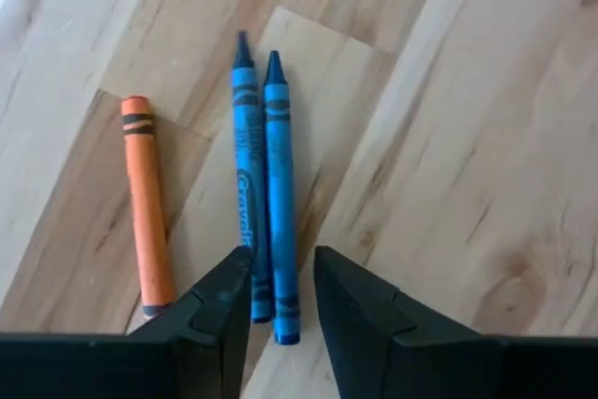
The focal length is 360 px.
[request] If the picture were mirrored vertically, on which side of the blue crayon at x=277, y=211 would the orange crayon at x=147, y=200 show up, left or right?
[reply] Left.
[request] If the picture were gradually cropped from its right side, which of the orange crayon at x=147, y=200 or the blue crayon at x=277, y=211 would survive longer?
[reply] The orange crayon.
